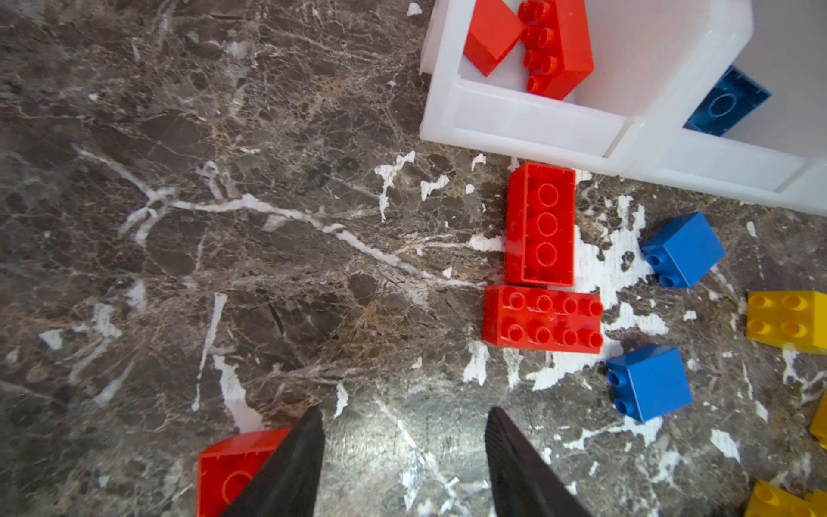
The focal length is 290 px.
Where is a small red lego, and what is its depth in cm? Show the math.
Location: (532, 318)
Edge pixels: (484, 314), (600, 324)
Size in pixels = √((600 - 484)² + (324 - 314)²) = 116 px
True size ≈ 6.7 cm
Depth = focal length · true size / size in pixels = 290 · 6.7 / 116 = 16.8 cm
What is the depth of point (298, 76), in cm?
17.3
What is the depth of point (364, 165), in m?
0.174
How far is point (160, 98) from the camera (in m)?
0.159
